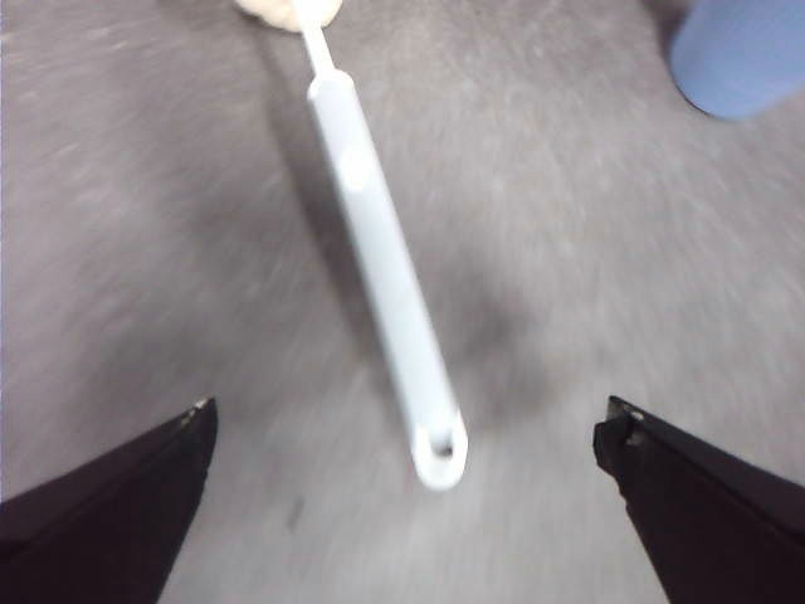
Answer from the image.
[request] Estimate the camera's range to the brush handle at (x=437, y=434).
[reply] 21.9 centimetres
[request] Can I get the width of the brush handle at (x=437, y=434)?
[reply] 2.1 centimetres
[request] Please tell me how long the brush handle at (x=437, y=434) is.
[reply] 17.6 centimetres
